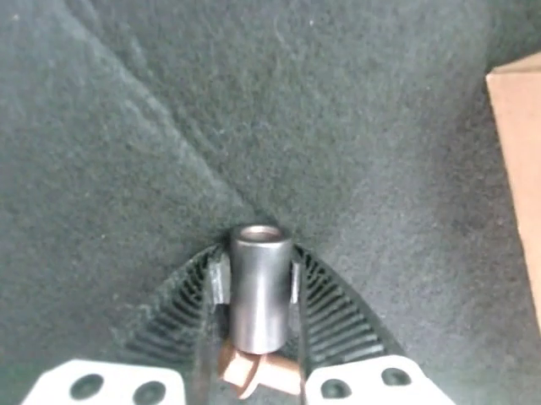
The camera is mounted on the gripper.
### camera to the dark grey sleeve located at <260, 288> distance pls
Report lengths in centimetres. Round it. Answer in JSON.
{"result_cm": 12}

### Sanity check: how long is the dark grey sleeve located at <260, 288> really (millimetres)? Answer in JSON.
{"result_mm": 42}

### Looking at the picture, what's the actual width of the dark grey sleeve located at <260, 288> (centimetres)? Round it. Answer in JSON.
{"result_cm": 2}

